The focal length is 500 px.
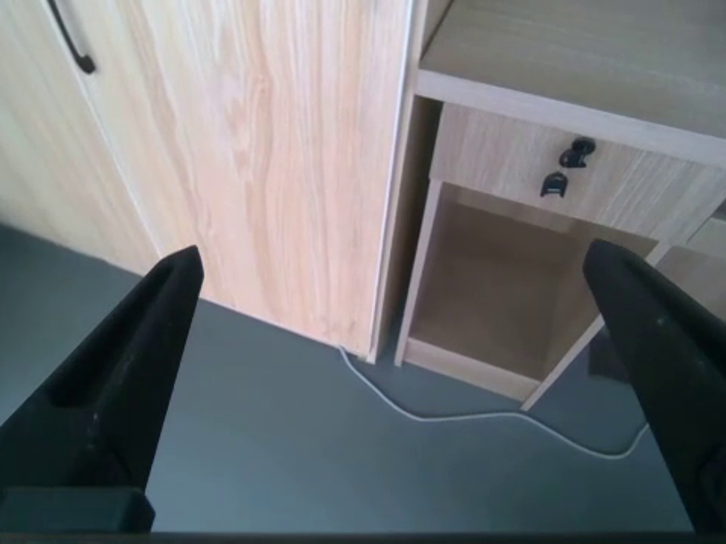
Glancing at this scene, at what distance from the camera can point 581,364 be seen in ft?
3.540

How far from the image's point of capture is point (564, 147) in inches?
19.97

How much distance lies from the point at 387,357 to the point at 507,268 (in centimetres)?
31.0

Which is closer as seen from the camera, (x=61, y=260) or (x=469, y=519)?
(x=469, y=519)

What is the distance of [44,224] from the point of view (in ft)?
3.185

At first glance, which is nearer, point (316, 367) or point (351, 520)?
point (351, 520)

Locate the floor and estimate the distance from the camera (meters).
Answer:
(313, 452), 0.912 meters

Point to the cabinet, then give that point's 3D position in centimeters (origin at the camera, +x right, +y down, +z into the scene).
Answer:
[269, 136], at (-11.4, -16.2, 60.0)

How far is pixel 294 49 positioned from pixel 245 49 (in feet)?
0.184

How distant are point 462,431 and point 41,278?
970 millimetres

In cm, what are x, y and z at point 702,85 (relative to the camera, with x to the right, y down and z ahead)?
(32.2, -17.8, 48.8)

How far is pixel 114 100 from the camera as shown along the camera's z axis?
63.4 cm

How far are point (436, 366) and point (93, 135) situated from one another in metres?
0.721

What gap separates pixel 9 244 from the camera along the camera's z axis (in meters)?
1.136

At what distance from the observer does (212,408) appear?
946 millimetres

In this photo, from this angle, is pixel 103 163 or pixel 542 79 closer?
pixel 542 79

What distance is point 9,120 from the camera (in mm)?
740

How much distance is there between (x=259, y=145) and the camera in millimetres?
616

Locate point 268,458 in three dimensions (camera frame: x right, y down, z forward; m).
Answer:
(-0.175, 0.345, 0.899)
